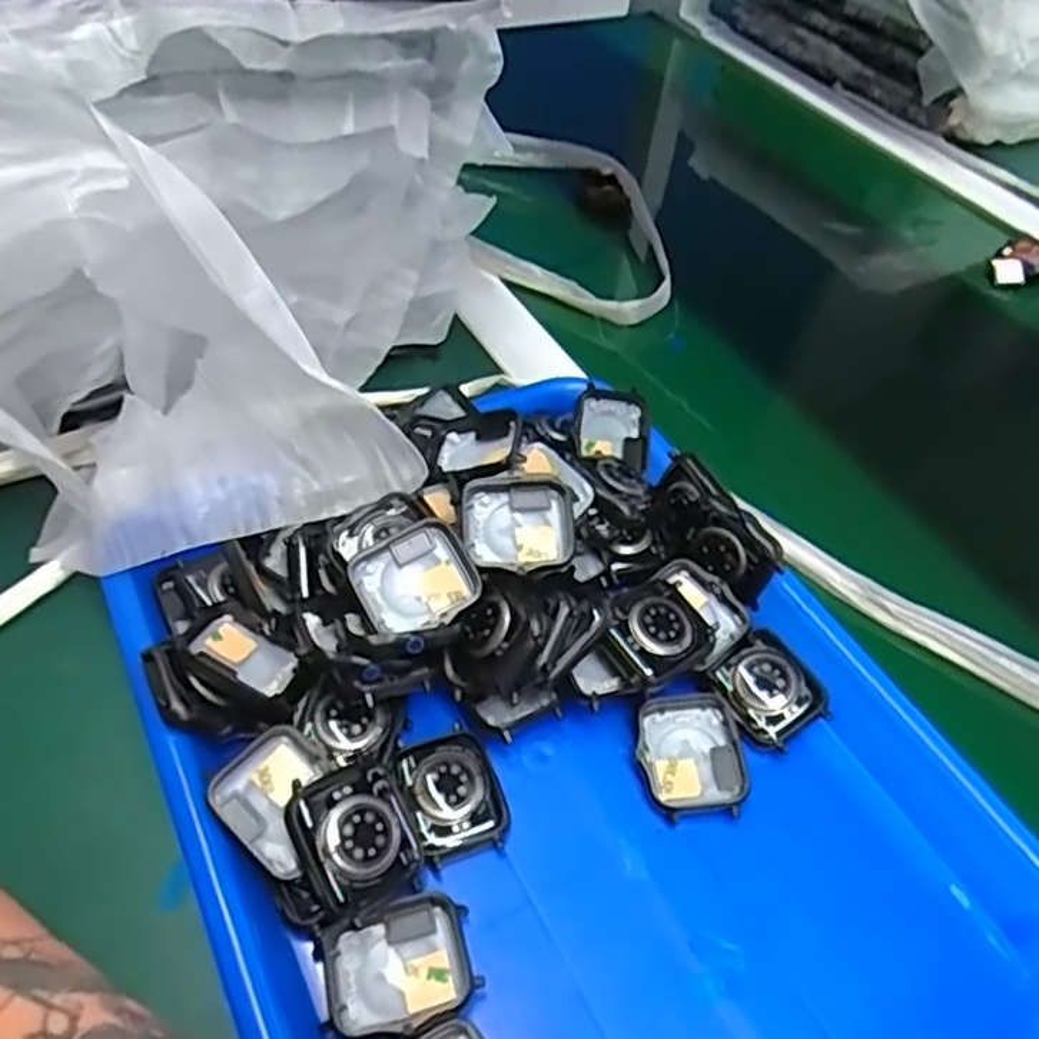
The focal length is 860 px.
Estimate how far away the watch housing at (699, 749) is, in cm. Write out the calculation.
Edges: (675, 695), (675, 820)
Actual size ≈ 4.7 cm
Size in pixels = 820 − 695 = 125 px
Distance = focal length × actual size ÷ size in pixels = 860 × 4.7 ÷ 125 = 32.3 cm
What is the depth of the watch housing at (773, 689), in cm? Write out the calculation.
Edges: (747, 632), (825, 714)
Actual size ≈ 4.4 cm
Size in pixels = √((825 − 747)² + (714 − 632)²) = 113 px
Distance = focal length × actual size ÷ size in pixels = 860 × 4.4 ÷ 113 = 33.5 cm
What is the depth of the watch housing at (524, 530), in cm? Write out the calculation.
Edges: (461, 525), (575, 526)
Actual size ≈ 4.4 cm
Size in pixels = √((575 − 461)² + (526 − 525)²) = 114 px
Distance = focal length × actual size ÷ size in pixels = 860 × 4.4 ÷ 114 = 33.2 cm
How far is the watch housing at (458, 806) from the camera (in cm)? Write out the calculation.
Edges: (430, 740), (473, 850)
Actual size ≈ 4.2 cm
Size in pixels = √((473 − 430)² + (850 − 740)²) = 118 px
Distance = focal length × actual size ÷ size in pixels = 860 × 4.2 ÷ 118 = 30.6 cm
